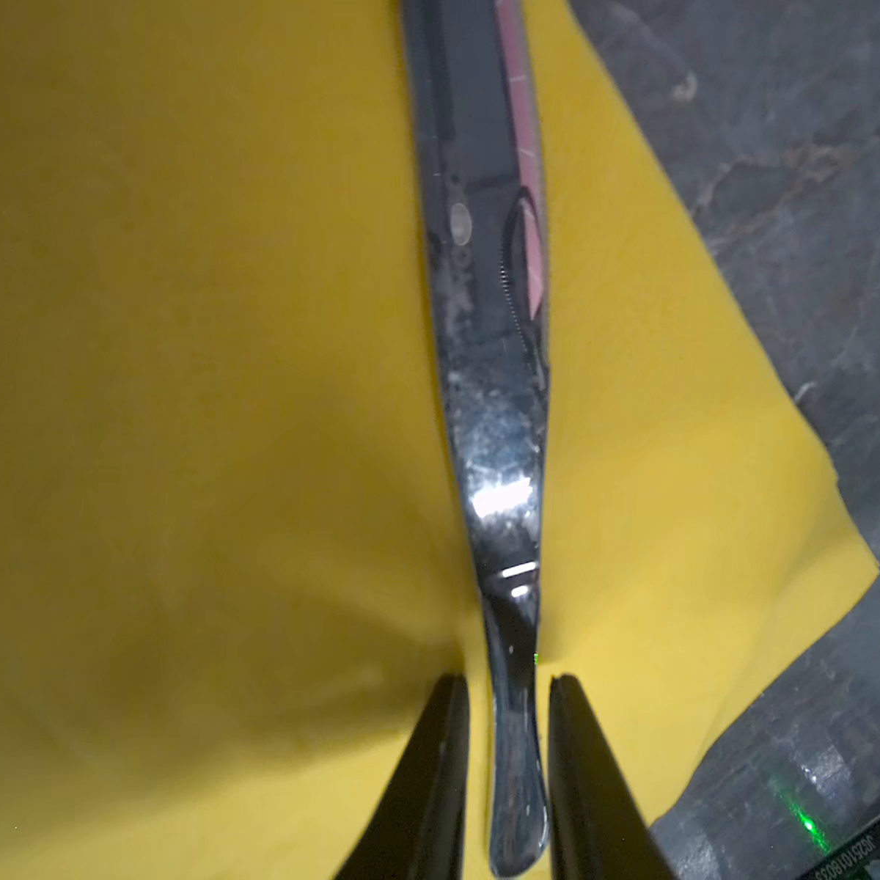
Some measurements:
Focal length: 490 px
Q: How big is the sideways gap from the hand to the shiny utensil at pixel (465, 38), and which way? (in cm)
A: left by 0.3
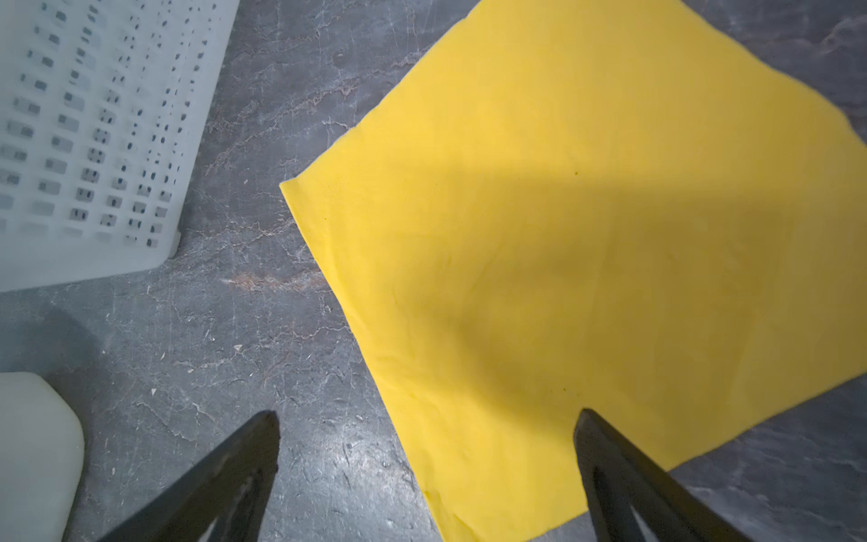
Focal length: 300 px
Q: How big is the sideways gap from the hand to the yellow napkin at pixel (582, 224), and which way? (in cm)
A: right by 6.8
